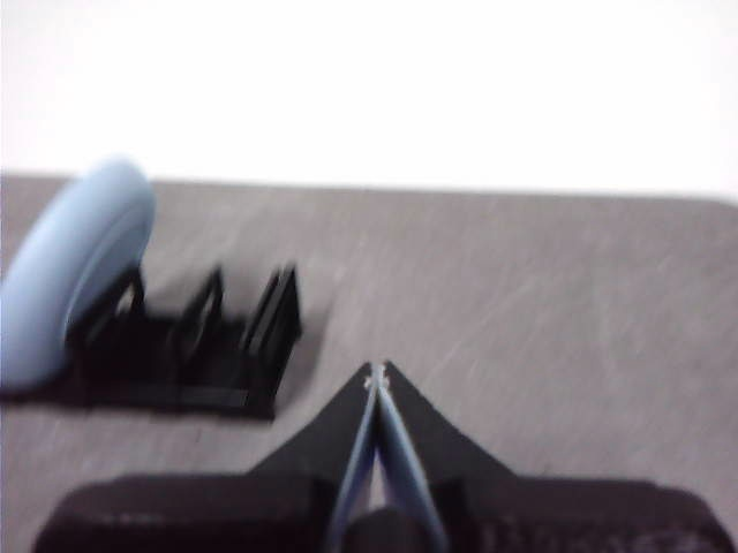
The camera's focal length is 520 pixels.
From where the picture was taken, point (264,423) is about 39.3 centimetres away.
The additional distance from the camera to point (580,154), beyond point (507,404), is 35.4 centimetres.
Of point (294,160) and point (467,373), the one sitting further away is point (294,160).
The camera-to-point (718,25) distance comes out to 66.2 centimetres.
